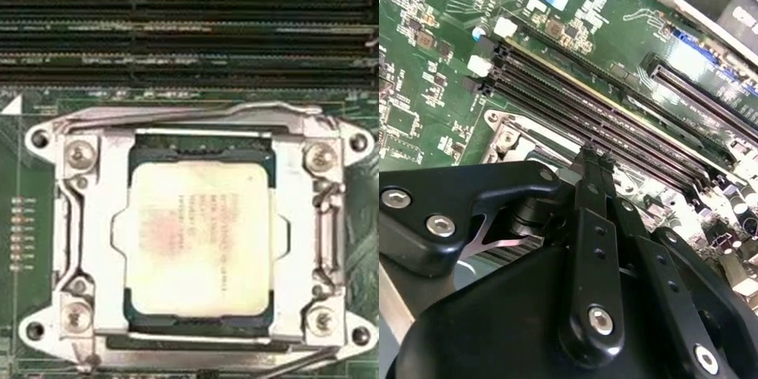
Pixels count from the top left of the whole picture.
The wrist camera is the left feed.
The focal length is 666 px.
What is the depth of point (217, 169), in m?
0.188
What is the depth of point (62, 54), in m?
0.200
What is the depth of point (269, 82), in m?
0.196
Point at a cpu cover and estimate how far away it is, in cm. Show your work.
Pixel: (87, 244)
Edge pixels: (54, 240), (344, 235)
Size in pixels = √((344 - 54)² + (240 - 235)²) = 290 px
Real size ≈ 8.3 cm
Distance = focal length × real size / size in pixels = 666 × 8.3 / 290 = 19.1 cm
